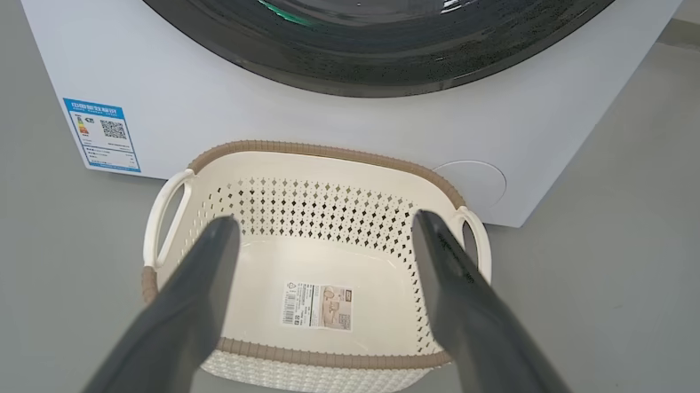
Input: how far is it the surface at column 529, row 170 to the surface at column 137, row 120
Output: 45.3 centimeters
Input: Point to a round cap. Don't guess: give none if it isn't shown.
Output: column 477, row 181
Input: Find the washing machine door and give the pixel. Don't guess: give none if it isn't shown.
Output: column 392, row 50
Input: what is distance of the blue sticker to the camera
Don't guess: give none if it isn't shown.
Output: 49.9 centimeters
Input: Point to the basket, then give the depth in cm. Don't guess: give none if it isn't shown.
Output: column 304, row 355, 32.1 centimeters
